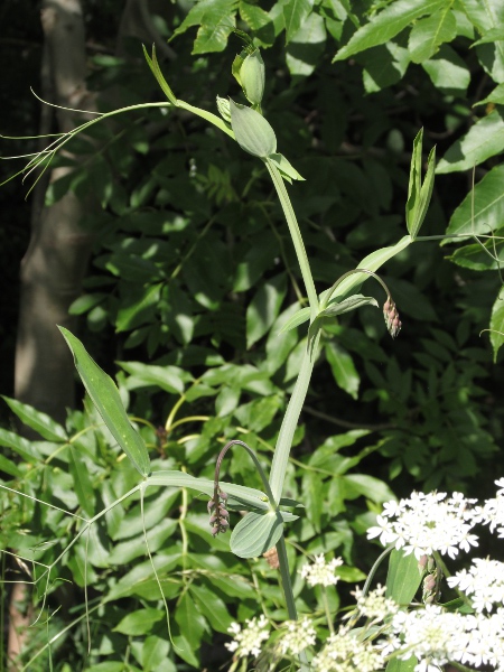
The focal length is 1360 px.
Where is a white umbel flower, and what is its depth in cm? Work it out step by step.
Position in the image: (428, 524)
Edge pixels: (367, 530), (478, 521)
Apparent size = sqrt((478 - 367)^2 + (530 - 521)^2) = 111 px
True size: about 5.6 cm
Distance from the camera = focal length * true size / apparent size = 1360 * 5.6 / 111 = 68.6 cm
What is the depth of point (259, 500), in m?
0.708
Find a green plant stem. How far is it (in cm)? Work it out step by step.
Position in the image: (292, 420)
Edge pixels: (274, 498), (319, 333)
Apparent size = sqrt((319 - 274)^2 + (498 - 333)^2) = 171 px
True size: about 8.8 cm
Distance from the camera = focal length * true size / apparent size = 1360 * 8.8 / 171 = 70.0 cm
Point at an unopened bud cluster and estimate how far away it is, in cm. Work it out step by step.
Position in the image: (218, 513)
Edge pixels: (218, 487), (218, 533)
Apparent size = 533 - 487 = 46 px
True size: about 2.2 cm
Distance from the camera = focal length * true size / apparent size = 1360 * 2.2 / 46 = 65.0 cm
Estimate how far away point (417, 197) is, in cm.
69.8
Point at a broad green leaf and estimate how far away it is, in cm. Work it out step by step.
Position in the image: (109, 404)
Edge pixels: (63, 327), (148, 473)
Apparent size = sqrt((148 - 63)^2 + (473 - 327)^2) = 169 px
True size: about 8.5 cm
Distance from the camera = focal length * true size / apparent size = 1360 * 8.5 / 169 = 68.4 cm
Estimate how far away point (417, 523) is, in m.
0.688
